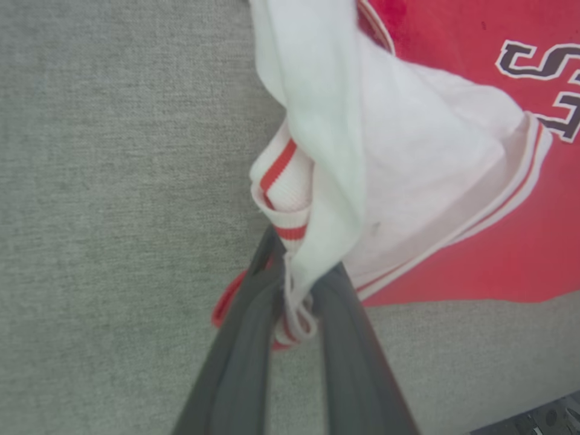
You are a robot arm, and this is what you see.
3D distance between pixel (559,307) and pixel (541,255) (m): 0.04
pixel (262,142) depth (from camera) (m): 0.14
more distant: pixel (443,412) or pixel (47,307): pixel (443,412)
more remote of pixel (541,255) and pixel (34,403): pixel (541,255)
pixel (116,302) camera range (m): 0.13
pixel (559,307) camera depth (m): 0.17
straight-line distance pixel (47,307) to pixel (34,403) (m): 0.04
